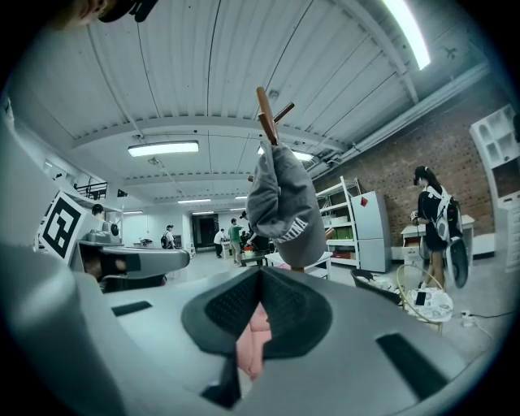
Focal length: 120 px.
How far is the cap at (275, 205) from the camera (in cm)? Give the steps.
True span ≈ 12.3 cm
Edges: (247, 213), (315, 196)
Apparent span = sqrt((315 - 247)^2 + (213 - 196)^2) = 70 px
Depth = focal length * true span / apparent span = 120 * 12.3 / 70 = 21.1 cm
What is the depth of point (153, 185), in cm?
286.0
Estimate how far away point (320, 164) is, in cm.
273.0
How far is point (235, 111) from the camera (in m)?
1.45
